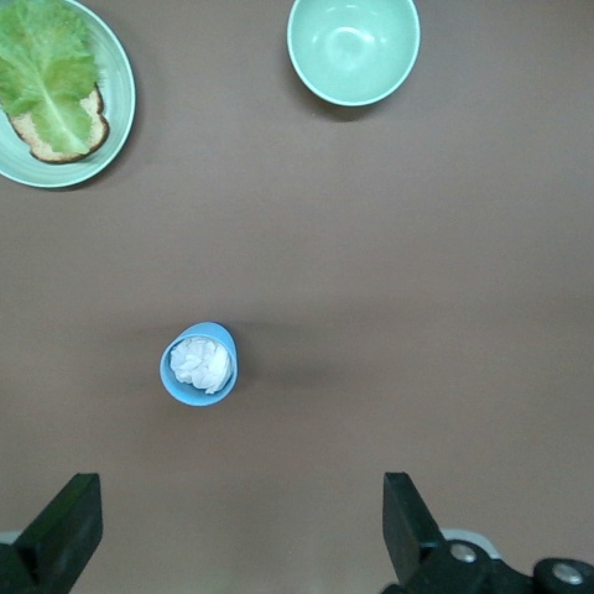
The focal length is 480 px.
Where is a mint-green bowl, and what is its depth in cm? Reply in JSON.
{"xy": [353, 48], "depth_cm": 52.5}
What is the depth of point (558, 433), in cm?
63.3
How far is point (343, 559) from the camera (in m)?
0.661
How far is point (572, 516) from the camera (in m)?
0.657
